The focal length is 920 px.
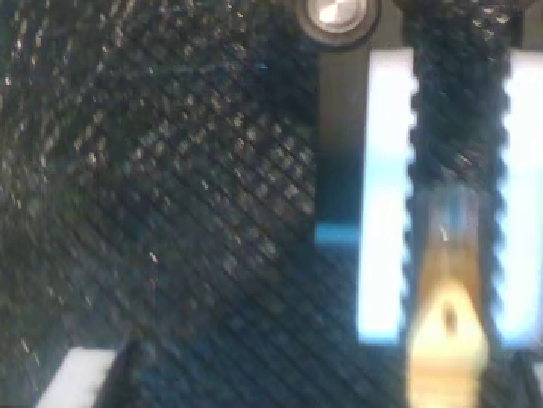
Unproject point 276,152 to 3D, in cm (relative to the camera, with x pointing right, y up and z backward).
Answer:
(0.3, 2.5, -45.0)

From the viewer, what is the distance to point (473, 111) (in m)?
0.437

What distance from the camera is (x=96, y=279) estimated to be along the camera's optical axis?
0.454 meters

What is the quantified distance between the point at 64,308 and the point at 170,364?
2.34 inches

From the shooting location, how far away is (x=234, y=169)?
1.482ft

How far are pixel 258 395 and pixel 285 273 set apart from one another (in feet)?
0.186

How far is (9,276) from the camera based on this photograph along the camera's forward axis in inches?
18.20

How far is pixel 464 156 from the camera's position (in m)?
0.435

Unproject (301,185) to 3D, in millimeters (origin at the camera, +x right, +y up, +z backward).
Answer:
(14, 9, -445)

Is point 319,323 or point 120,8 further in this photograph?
point 120,8

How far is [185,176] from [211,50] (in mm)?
65

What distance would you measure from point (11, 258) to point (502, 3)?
271 mm

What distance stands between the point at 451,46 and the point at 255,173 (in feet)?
0.374

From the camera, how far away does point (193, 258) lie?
447 mm

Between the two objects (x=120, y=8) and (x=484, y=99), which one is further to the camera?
(x=120, y=8)

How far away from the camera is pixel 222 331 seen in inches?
17.32

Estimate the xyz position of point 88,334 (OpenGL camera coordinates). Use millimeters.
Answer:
(-86, -62, -450)

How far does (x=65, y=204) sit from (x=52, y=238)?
18mm

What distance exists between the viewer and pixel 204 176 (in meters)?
0.453

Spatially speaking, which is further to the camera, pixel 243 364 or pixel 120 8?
pixel 120 8

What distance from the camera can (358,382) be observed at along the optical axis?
426mm
